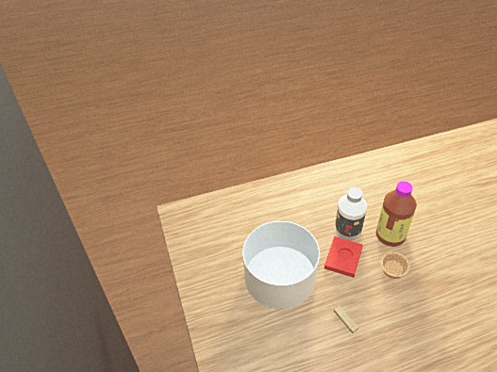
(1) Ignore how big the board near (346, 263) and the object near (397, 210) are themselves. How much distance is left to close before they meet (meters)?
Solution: 0.042
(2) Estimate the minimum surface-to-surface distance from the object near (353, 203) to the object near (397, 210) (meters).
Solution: 0.030
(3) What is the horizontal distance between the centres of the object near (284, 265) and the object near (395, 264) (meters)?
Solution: 0.228
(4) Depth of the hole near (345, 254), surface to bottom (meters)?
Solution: 0.005
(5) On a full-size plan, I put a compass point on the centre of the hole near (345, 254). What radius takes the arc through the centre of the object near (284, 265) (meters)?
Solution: 0.139
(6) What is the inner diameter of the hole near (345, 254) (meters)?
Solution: 0.031
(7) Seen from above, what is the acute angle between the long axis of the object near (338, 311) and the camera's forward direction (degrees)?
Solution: 31
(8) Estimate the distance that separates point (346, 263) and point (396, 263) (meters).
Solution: 0.103
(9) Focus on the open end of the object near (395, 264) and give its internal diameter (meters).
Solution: 0.049
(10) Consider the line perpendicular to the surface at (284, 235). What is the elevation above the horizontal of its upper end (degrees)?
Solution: 1
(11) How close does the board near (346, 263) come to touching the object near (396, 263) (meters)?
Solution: 0.042
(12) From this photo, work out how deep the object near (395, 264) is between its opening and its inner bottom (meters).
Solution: 0.015
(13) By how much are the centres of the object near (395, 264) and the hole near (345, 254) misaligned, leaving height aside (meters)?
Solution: 0.099
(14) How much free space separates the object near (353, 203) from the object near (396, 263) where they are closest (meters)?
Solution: 0.070
